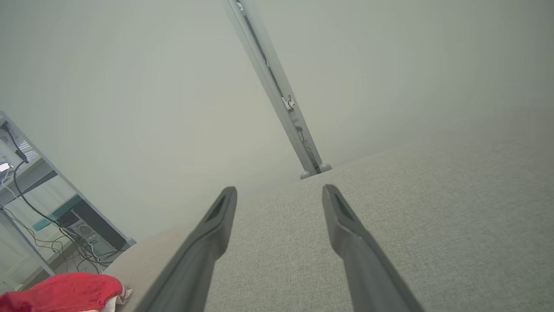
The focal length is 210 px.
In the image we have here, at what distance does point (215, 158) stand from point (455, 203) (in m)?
0.692

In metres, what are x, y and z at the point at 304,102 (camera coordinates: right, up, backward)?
(0.083, 0.215, -0.656)

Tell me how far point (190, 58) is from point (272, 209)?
53.6cm

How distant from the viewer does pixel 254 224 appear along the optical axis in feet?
1.261

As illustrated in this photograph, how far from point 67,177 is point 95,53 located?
1.891 ft

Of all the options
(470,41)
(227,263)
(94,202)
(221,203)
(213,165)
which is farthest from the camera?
(94,202)

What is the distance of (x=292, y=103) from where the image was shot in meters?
0.663

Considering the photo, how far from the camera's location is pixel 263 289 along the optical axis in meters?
0.259

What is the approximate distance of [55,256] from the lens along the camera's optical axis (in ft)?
5.799

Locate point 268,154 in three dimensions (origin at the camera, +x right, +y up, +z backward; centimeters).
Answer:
(-2.8, 6.2, -74.1)

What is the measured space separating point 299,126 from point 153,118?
0.505m

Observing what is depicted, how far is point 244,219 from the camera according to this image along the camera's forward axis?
16.56 inches

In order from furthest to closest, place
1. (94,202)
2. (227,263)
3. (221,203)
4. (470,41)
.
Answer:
(94,202), (470,41), (227,263), (221,203)

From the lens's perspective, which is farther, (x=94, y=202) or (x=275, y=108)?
(x=94, y=202)

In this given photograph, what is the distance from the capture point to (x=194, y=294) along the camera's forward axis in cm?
6.3

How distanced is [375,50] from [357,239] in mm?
648

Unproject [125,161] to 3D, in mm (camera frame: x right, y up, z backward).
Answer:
(-601, 42, -834)

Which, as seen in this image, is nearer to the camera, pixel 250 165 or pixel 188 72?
pixel 188 72

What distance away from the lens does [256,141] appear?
72.6cm

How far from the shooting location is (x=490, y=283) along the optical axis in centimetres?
16.5

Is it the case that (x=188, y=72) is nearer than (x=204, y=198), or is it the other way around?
(x=188, y=72)

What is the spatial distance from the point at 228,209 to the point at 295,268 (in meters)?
0.203

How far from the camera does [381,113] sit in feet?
2.079
